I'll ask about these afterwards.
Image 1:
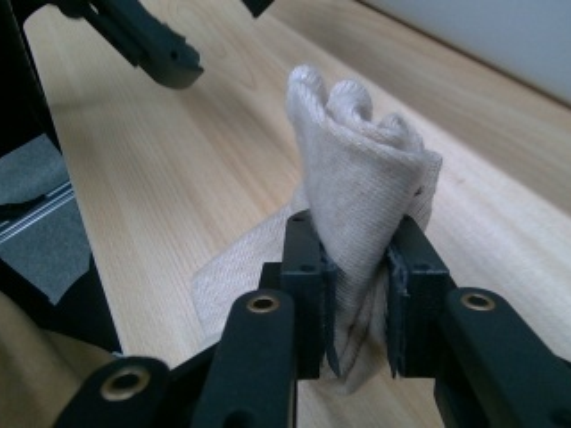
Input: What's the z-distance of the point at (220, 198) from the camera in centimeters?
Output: approx. 20.0 centimetres
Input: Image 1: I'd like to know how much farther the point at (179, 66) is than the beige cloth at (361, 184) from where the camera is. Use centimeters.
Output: approx. 7.0 centimetres
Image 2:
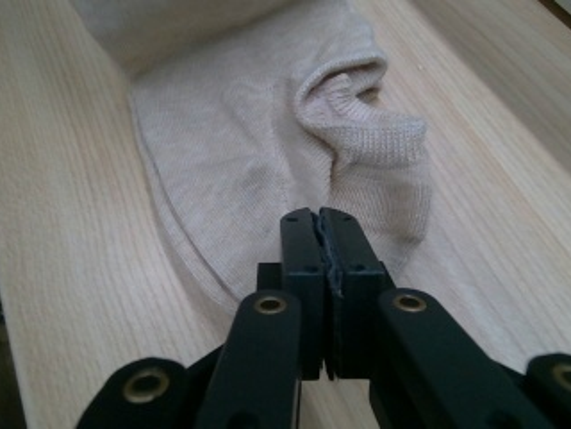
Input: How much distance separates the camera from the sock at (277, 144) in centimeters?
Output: approx. 11.6 centimetres
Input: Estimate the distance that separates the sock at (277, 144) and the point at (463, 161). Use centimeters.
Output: approx. 6.3 centimetres
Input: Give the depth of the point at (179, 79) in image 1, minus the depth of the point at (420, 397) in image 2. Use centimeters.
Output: 10.2 centimetres
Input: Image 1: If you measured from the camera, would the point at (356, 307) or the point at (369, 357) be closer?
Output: the point at (356, 307)
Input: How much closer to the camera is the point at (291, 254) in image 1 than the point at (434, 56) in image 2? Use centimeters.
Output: 6.5 centimetres
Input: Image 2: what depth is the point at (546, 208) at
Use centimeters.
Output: approx. 12.2 centimetres
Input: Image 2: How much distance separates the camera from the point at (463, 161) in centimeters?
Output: approx. 12.9 centimetres
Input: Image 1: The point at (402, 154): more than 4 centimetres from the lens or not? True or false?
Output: true
